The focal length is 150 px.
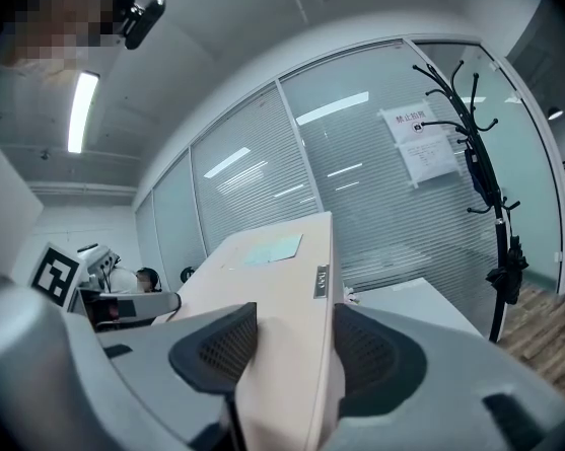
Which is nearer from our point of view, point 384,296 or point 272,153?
point 384,296

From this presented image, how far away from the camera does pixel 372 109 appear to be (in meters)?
0.687

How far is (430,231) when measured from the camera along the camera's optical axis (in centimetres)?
59.7

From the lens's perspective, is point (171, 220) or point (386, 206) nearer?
point (386, 206)

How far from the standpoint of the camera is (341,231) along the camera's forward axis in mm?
819

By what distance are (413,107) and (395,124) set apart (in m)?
0.176

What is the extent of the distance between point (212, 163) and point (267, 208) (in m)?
0.723

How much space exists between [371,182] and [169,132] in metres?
2.505

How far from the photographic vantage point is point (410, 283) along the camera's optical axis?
1.971 feet

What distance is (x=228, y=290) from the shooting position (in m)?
0.152

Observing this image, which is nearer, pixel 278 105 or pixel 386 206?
pixel 386 206

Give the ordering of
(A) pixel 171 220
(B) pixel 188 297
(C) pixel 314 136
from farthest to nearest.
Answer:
(A) pixel 171 220, (C) pixel 314 136, (B) pixel 188 297

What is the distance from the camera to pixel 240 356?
81 mm

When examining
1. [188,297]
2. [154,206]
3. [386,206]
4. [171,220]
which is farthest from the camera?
[154,206]

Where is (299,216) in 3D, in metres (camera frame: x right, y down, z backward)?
(0.105, -0.056, -0.923)

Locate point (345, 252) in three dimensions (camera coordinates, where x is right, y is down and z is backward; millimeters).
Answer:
(355, 155, -812)

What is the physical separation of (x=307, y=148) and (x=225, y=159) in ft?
2.297

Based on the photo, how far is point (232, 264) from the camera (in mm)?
194

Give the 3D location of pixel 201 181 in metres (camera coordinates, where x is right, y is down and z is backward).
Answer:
(-0.764, -0.410, -1.333)

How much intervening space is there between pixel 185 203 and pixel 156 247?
1027 millimetres

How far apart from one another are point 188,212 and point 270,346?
165.6 cm

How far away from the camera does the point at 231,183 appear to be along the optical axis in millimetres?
1157

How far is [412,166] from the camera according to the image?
2.022ft
